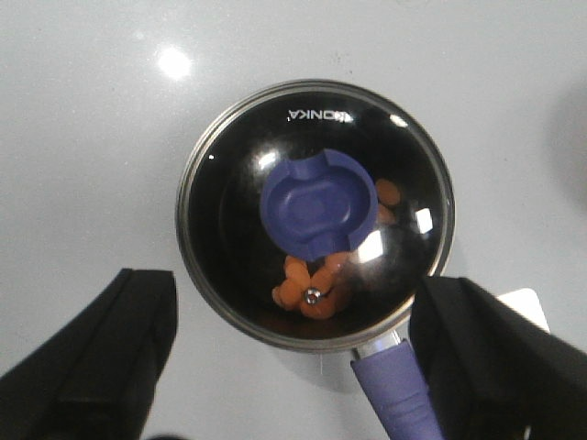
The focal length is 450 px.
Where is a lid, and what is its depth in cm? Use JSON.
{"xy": [316, 203], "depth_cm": 23.9}
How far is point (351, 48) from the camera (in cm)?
38.5
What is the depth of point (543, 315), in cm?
35.6
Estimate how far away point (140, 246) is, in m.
0.371
